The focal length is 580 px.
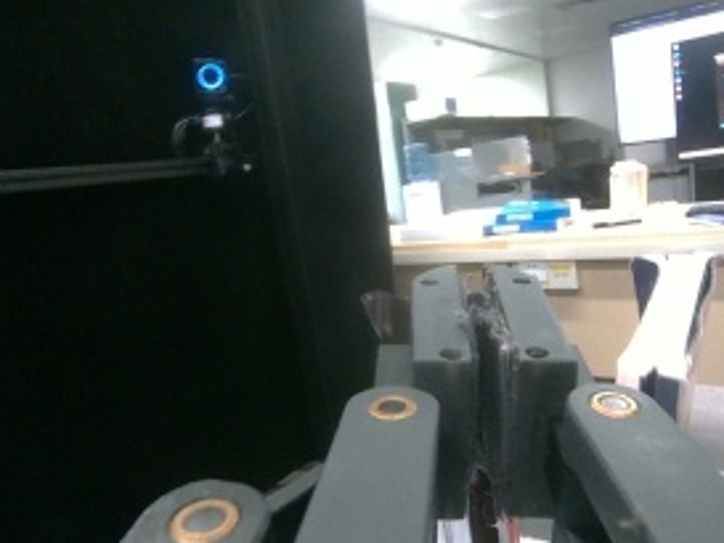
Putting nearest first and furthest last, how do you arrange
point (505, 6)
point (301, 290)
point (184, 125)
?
point (184, 125) < point (301, 290) < point (505, 6)

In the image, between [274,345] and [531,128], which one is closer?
[274,345]

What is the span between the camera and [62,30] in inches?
47.31

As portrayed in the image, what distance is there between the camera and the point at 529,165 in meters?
5.009

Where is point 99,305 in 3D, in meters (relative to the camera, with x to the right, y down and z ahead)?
(-0.546, 0.073, 1.262)

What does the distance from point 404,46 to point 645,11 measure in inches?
81.67

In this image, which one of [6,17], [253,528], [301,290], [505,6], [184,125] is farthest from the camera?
[505,6]

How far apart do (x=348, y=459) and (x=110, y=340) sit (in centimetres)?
133.6

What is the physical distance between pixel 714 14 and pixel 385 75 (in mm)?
2707

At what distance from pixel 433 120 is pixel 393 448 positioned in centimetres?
547.9

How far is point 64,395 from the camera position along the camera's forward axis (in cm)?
121.4

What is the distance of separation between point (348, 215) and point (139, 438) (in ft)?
2.357

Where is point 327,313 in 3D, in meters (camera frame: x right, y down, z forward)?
(-0.089, 0.115, 1.578)

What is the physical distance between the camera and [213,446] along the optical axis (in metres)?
1.488

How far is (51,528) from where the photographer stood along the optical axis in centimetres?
120.1

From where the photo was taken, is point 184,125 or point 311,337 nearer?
point 184,125

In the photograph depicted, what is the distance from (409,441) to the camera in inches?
2.51

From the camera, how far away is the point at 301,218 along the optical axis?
152.6cm

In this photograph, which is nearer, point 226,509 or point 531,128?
point 226,509

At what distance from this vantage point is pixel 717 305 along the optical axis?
134.4 cm

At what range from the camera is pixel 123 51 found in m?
1.291

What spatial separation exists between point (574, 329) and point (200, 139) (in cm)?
110.5

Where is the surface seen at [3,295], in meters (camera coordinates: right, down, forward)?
(-0.659, 0.044, 1.130)
